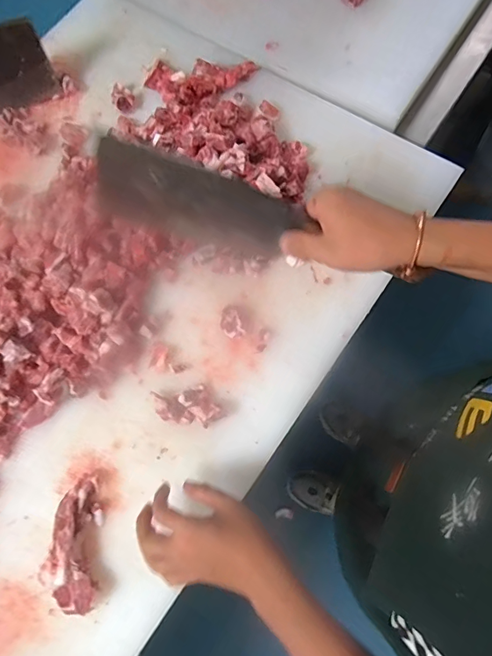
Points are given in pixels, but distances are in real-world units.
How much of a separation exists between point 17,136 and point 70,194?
182 mm

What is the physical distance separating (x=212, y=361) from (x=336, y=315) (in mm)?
186

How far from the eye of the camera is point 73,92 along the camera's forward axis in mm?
737

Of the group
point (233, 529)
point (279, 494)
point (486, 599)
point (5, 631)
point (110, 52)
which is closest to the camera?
point (486, 599)

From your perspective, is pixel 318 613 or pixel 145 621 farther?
pixel 145 621

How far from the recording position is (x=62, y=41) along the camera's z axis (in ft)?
2.501

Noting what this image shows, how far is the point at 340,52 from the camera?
2.478 feet

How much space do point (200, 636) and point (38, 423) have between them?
1339 millimetres

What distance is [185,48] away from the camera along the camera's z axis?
77.1 centimetres

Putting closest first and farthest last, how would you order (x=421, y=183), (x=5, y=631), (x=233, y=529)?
1. (x=233, y=529)
2. (x=5, y=631)
3. (x=421, y=183)

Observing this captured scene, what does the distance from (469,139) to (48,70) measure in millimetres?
1223

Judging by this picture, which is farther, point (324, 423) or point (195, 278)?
point (324, 423)

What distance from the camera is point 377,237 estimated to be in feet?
1.263

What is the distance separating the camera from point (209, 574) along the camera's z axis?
443mm

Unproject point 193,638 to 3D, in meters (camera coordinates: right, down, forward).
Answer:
(-0.186, 1.095, 1.502)

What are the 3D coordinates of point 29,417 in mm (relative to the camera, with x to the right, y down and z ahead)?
(-294, 121, 579)

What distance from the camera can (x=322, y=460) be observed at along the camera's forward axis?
4.165 ft

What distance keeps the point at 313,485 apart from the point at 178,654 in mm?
807

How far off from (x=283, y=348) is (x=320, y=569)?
85.8cm

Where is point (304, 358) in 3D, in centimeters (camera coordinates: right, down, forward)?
(8.1, 4.3, 59.0)

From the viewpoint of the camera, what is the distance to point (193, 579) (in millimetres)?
453

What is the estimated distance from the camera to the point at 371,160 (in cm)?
69.2

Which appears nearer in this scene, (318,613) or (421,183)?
(318,613)
